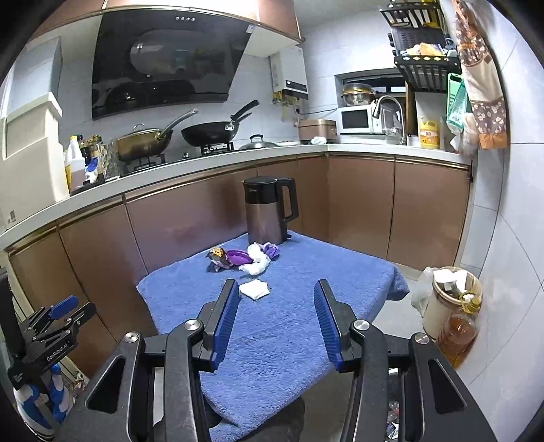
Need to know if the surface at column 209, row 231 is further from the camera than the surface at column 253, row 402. yes
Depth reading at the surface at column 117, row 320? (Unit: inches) about 21.8 inches
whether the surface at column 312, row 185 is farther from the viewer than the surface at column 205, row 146 yes
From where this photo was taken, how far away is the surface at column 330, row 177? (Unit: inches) about 51.8 inches
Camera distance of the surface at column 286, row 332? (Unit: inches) about 15.4 inches
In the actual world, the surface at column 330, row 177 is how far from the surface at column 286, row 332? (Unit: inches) about 44.6 inches
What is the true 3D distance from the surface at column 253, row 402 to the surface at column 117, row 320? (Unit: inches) about 24.8 inches
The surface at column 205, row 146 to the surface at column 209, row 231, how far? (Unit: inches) about 19.5 inches
